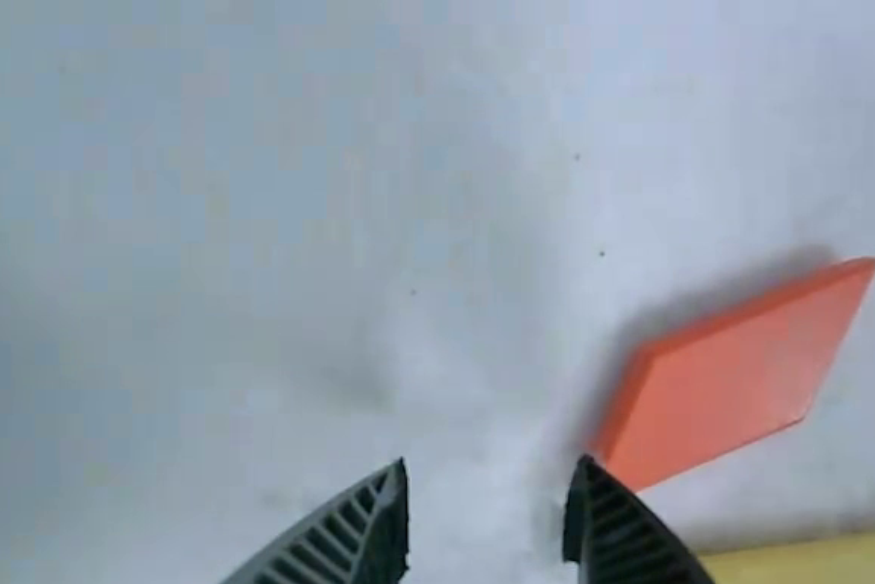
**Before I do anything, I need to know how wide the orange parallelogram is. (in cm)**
2.6 centimeters.

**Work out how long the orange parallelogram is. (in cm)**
5.4 centimeters.

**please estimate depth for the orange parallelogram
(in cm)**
13.4 centimeters.

